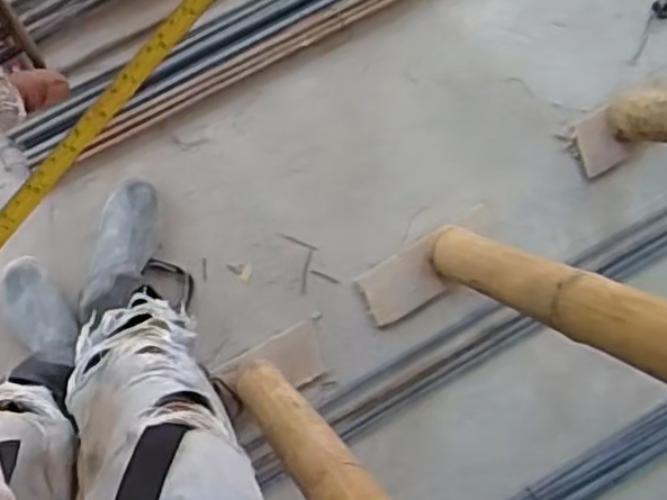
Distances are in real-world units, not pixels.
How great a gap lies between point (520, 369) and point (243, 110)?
0.702 meters

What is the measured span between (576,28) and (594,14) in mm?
40

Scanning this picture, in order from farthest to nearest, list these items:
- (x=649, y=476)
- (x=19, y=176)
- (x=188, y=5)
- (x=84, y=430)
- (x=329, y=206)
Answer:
1. (x=649, y=476)
2. (x=329, y=206)
3. (x=19, y=176)
4. (x=84, y=430)
5. (x=188, y=5)

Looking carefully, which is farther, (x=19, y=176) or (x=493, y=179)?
(x=493, y=179)

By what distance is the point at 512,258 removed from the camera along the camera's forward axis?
1178mm

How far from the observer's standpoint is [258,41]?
1322 mm

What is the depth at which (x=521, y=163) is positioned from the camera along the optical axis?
149.1 centimetres

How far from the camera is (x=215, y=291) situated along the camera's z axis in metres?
1.372

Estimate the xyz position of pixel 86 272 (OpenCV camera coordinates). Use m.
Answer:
(-0.412, 0.038, 1.274)

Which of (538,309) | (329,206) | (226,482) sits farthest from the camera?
(329,206)

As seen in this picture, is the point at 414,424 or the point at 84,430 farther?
the point at 414,424

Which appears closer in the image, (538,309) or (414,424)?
(538,309)

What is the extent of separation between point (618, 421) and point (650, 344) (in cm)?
75.0

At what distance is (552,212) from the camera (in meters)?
1.519

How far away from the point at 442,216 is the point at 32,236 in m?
0.721

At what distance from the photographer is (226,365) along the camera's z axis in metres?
1.398

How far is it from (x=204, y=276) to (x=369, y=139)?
0.379 m

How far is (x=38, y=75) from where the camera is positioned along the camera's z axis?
1.317ft

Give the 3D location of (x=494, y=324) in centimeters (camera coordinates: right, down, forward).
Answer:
(27.3, 12.9, 147.8)

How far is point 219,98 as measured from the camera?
4.362 ft

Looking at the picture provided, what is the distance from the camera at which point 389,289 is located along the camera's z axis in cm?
146.1

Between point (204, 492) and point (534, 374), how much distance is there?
1070 millimetres

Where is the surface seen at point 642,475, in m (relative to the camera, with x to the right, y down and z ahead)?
(0.562, 0.420, 1.625)
